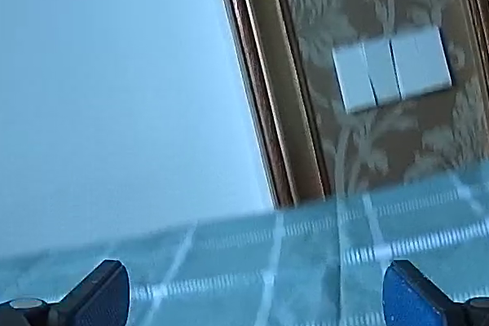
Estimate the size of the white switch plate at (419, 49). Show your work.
Real size ≈ 9.6 cm
Edges: (413, 30), (427, 93)
Size in the image = √((427 − 413)² + (93 − 30)²) = 65 px
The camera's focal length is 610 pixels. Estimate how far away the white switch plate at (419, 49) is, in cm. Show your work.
Distance = focal length × real size ÷ size in the image = 610 × 9.6 ÷ 65 = 90.1 cm
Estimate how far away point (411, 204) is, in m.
0.555
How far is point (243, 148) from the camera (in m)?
0.927
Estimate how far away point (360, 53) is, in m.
0.868
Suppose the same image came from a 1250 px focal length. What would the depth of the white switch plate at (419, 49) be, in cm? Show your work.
Distance = focal length × real size ÷ size in the image = 1250 × 9.6 ÷ 65 = 184.6 cm
